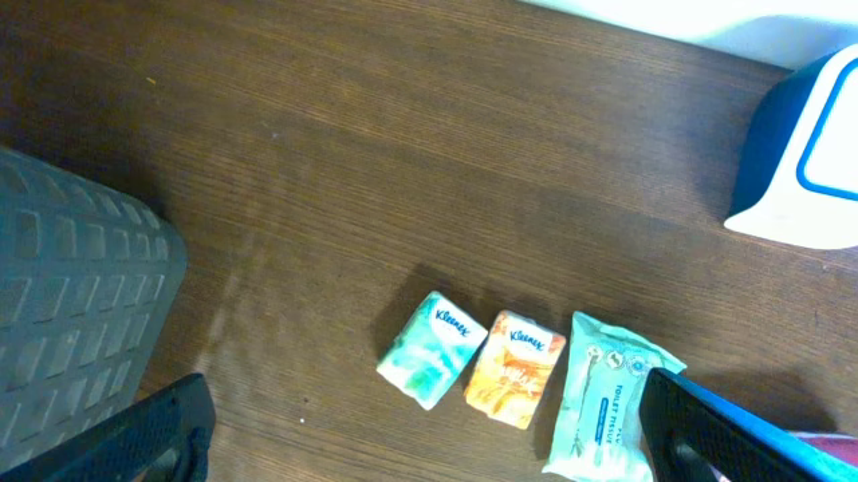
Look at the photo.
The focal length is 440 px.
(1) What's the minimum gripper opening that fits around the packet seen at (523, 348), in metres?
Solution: 0.053 m
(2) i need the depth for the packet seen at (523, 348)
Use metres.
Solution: 0.328 m
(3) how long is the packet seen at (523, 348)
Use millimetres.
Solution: 76 mm
